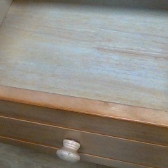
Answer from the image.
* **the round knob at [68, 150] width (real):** 2 cm.
